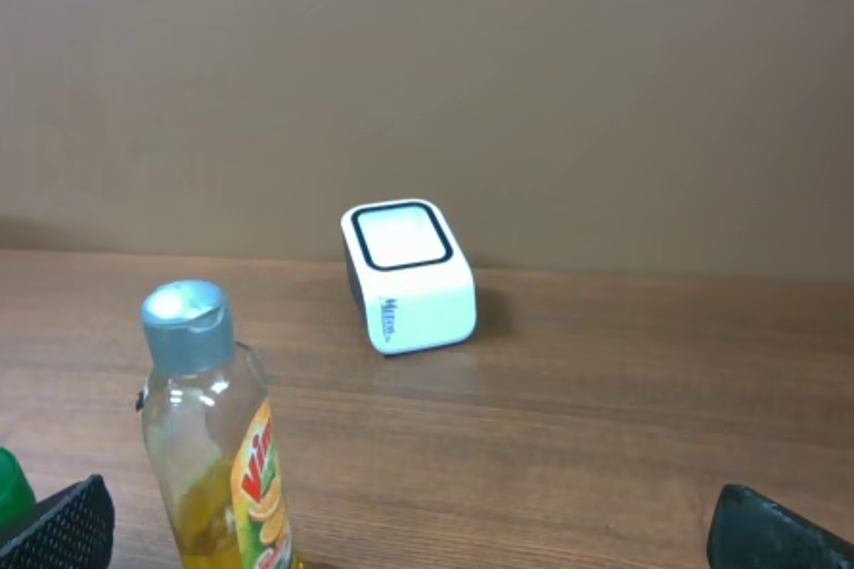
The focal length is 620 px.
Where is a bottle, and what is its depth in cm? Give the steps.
Location: (207, 414)
Opposite edges: (156, 471), (275, 447)
Apparent size = sqrt((275 - 156)**2 + (471 - 447)**2) = 121 px
Real size ~ 4.4 cm
Depth = focal length * real size / apparent size = 620 * 4.4 / 121 = 22.5 cm
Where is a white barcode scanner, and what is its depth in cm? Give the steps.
Location: (410, 274)
Opposite edges: (350, 285), (465, 264)
Apparent size = sqrt((465 - 350)**2 + (285 - 264)**2) = 117 px
Real size ~ 9.3 cm
Depth = focal length * real size / apparent size = 620 * 9.3 / 117 = 49.3 cm
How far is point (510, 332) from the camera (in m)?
0.519
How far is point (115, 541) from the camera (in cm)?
33.4
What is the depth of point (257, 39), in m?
0.578
